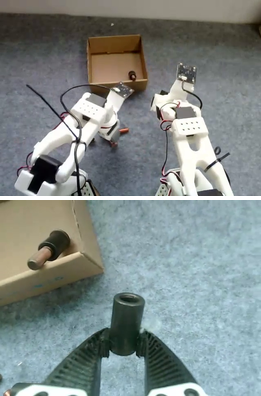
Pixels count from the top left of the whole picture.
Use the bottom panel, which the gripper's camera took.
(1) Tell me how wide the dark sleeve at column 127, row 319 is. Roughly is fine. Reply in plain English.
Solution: I'd say 2 centimeters.
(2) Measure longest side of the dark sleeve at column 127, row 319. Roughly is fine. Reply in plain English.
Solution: I'd say 4 centimeters.
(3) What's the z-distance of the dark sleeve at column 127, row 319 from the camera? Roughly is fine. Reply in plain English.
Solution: It's 10 centimeters away.
